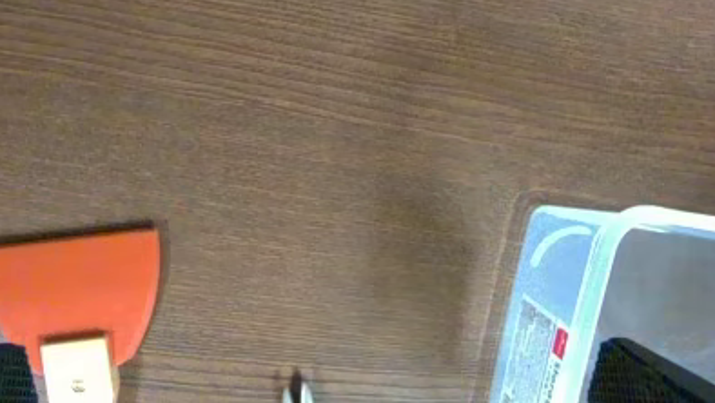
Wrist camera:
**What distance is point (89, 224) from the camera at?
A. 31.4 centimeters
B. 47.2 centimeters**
A

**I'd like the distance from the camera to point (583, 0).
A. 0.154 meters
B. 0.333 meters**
B

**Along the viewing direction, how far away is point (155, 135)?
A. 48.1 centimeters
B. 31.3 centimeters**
B

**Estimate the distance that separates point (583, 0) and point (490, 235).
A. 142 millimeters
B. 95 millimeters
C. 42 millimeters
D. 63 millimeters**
A

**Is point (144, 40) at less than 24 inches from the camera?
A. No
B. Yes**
B

